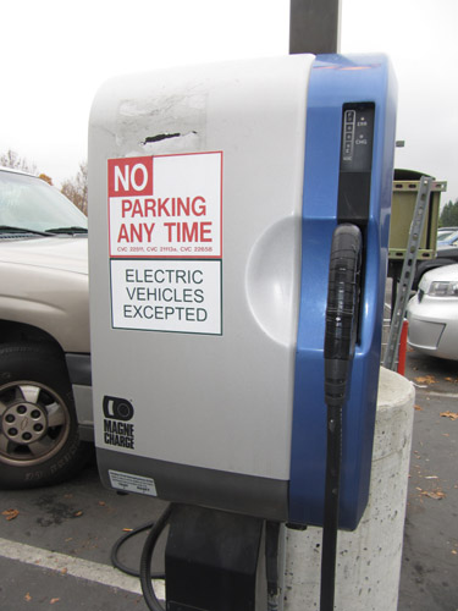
Looking at this photo, what's the depth of the red and white sign seen at x=166, y=242? I need it in cm. Return JSON.
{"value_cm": 107.6}
Hey, which is nearer the camera, pixel x=396, y=505 or the blue charger panel seen at x=315, y=253? Return JSON.
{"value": "blue charger panel seen at x=315, y=253"}
What distance is pixel x=309, y=34 from the camera at? I need it in cm. Return JSON.
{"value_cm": 116.0}
How far is pixel x=274, y=449 from where the picture was taken? I need it in cm. Return JSON.
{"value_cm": 104.5}
What is the depth value of pixel x=229, y=488? I need it in cm. Return JSON.
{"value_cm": 107.2}
